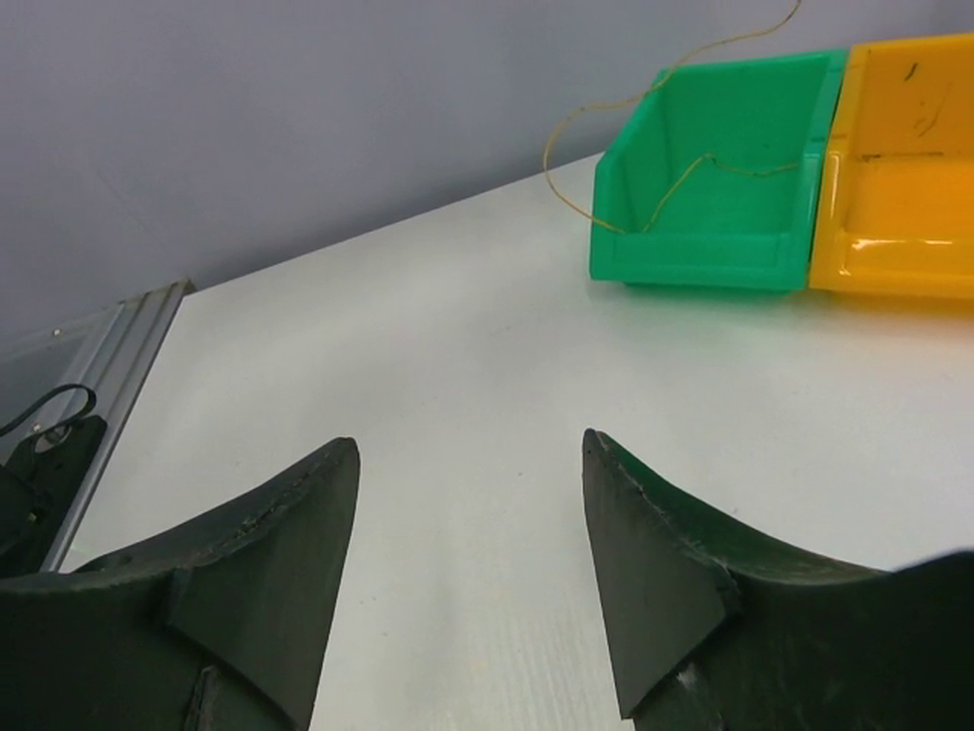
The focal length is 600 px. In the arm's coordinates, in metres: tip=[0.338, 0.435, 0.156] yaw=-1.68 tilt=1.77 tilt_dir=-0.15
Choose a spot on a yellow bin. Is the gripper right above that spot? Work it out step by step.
Yellow bin: at (901, 171)
Where the gripper would land: (560, 681)
Offset right in the picture ≈ 0.261 m
Offset up in the picture ≈ 0.283 m
Picture right, in the arm's axes = (cos(yaw), sin(yaw)) = (cos(-1.68), sin(-1.68)) = (-0.109, -0.994)
Picture up, in the arm's axes = (-sin(yaw), cos(yaw)) = (0.994, -0.109)
Move = offset right × picture right + offset up × picture up = 0.261 × (-0.109, -0.994) + 0.283 × (0.994, -0.109) = (0.253, -0.290) m
Target = tip + move = (0.338, 0.435) + (0.253, -0.290) = (0.591, 0.145) m
Distance to move = √(0.253² + (-0.290)²) = 0.385 m
Lined up (within 0.02 m)? 0.385 ≥ 0.02, so no
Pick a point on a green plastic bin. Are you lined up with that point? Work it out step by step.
Green plastic bin: at (758, 98)
Where the gripper would land: (560, 681)
Offset right in the picture ≈ 0.186 m
Offset up in the picture ≈ 0.335 m
Picture right, in the arm's axes = (cos(yaw), sin(yaw)) = (cos(-1.68), sin(-1.68)) = (-0.109, -0.994)
Picture up, in the arm's axes = (-sin(yaw), cos(yaw)) = (0.994, -0.109)
Move = offset right × picture right + offset up × picture up = 0.186 × (-0.109, -0.994) + 0.335 × (0.994, -0.109) = (0.313, -0.221) m
Target = tip + move = (0.338, 0.435) + (0.313, -0.221) = (0.651, 0.214) m
Distance to move = √(0.313² + (-0.221)²) = 0.383 m
Lined up (within 0.02 m)? 0.383 ≥ 0.02, so no
